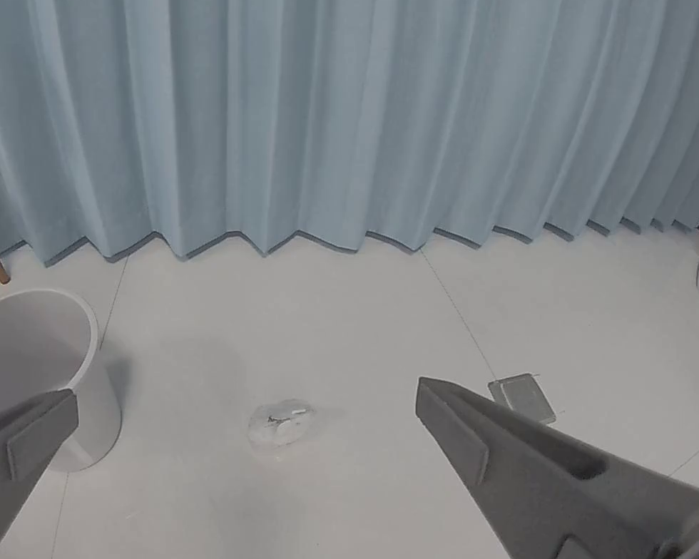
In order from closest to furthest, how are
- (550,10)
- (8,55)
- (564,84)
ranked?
(8,55), (550,10), (564,84)

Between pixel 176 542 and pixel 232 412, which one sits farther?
pixel 232 412

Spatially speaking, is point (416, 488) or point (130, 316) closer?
point (416, 488)

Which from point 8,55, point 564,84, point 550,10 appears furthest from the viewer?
point 564,84

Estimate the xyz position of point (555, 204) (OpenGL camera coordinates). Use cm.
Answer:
(62.0, 19.5, -104.2)

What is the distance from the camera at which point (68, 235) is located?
74.1 centimetres

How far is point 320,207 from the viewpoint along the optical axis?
89.0 cm

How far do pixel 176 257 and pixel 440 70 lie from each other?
2.464 ft

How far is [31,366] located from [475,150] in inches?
40.65

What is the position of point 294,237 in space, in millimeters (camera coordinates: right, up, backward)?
(-144, 110, -972)

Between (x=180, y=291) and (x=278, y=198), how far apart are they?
0.31 m

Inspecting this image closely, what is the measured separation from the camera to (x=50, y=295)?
438 mm

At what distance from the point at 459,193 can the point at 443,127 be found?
22.1 centimetres

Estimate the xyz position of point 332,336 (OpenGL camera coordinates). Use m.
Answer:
(-0.033, -0.118, -0.765)

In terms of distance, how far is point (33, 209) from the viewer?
0.62 metres

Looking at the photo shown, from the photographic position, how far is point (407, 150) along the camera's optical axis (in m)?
0.82

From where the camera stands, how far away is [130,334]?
665mm

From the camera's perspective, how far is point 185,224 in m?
0.77

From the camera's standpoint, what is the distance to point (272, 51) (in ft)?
1.88

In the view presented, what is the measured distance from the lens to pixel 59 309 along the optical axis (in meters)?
0.45

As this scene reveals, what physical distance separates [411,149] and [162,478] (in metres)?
0.81

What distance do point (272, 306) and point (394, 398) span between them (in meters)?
0.32

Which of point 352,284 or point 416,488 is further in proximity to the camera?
point 352,284
